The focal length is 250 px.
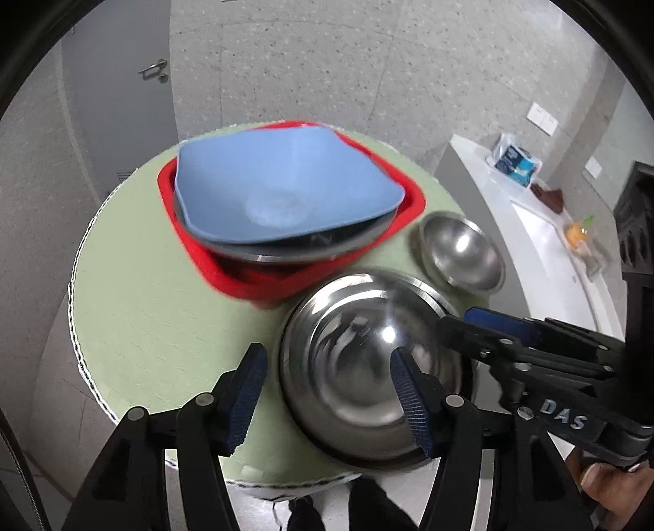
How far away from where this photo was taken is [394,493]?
2.635 ft

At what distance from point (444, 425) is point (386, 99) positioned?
904 mm

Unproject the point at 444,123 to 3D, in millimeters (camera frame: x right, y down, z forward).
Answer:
(405, -560, 721)

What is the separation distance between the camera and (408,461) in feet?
0.551

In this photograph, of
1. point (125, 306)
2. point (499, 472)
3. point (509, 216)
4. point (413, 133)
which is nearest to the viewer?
point (499, 472)

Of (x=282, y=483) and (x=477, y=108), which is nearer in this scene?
(x=282, y=483)

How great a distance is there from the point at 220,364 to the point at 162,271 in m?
0.137

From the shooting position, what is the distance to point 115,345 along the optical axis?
0.687 ft

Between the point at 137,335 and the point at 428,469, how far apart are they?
1181mm

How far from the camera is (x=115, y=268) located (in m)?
0.253

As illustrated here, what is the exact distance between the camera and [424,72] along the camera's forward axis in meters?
0.574

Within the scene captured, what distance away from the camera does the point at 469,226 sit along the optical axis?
0.341m

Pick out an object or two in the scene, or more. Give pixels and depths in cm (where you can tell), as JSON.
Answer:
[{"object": "white counter", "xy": [531, 244], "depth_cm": 54.0}, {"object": "grey door", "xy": [114, 82]}, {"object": "blue square plate", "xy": [282, 196]}, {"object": "smaller steel bowl", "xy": [462, 253], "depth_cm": 34.2}, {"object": "large steel bowl", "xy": [360, 367]}, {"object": "red tub", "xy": [245, 281]}]

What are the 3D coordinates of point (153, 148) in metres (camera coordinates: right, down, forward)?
(-0.743, -0.582, 0.825)

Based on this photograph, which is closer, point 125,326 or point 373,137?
point 125,326

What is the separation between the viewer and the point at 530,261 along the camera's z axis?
19.64 inches

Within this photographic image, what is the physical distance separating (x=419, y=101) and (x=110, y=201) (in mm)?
884

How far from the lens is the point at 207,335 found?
9.48 inches
